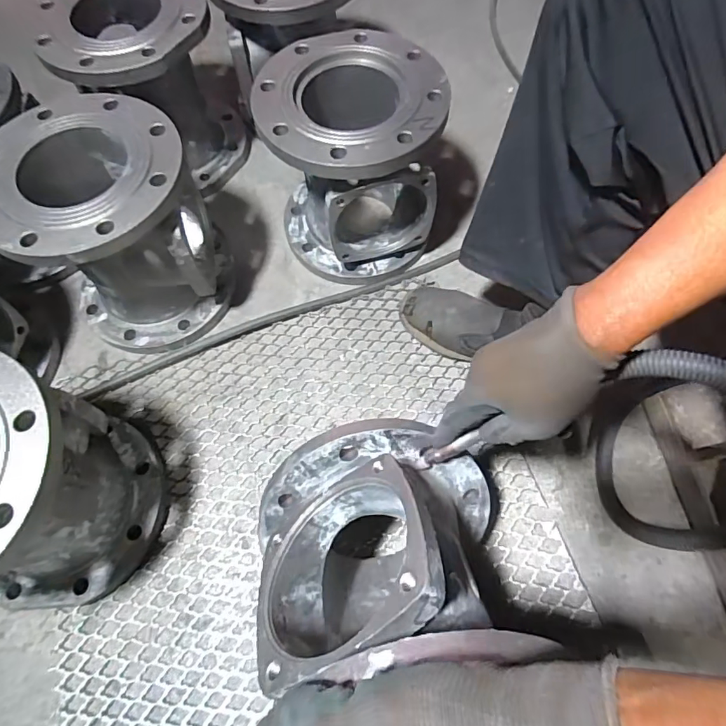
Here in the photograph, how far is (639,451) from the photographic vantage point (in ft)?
2.10

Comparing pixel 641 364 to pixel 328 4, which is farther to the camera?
pixel 328 4

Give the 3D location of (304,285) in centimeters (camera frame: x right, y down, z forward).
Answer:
(-9.5, -12.7, 77.6)

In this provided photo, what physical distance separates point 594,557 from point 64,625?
655 millimetres

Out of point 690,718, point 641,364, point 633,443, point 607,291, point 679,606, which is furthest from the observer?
point 633,443

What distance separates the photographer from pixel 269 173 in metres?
0.86

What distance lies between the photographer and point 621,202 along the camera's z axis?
446 mm

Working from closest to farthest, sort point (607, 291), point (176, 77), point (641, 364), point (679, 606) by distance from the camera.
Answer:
point (607, 291) < point (641, 364) < point (679, 606) < point (176, 77)

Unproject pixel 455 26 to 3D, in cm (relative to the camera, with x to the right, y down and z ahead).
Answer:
(21.0, -76.2, 106.7)

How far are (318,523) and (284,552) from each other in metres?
0.04

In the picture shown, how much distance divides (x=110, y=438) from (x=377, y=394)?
366 mm

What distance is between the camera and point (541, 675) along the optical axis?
0.22 m

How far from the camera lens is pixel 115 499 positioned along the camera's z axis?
589 millimetres

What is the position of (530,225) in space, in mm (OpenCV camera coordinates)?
(187, -154, 528)

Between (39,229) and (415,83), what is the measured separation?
471 mm

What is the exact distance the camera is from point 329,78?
0.66m

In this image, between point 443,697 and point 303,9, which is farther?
point 303,9

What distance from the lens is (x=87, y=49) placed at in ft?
2.08

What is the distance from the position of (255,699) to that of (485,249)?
22.93 inches

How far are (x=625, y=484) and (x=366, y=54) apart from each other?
665 millimetres

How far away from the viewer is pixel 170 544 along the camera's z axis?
24.33 inches

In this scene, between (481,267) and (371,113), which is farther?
(371,113)

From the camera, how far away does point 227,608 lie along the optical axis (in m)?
0.58
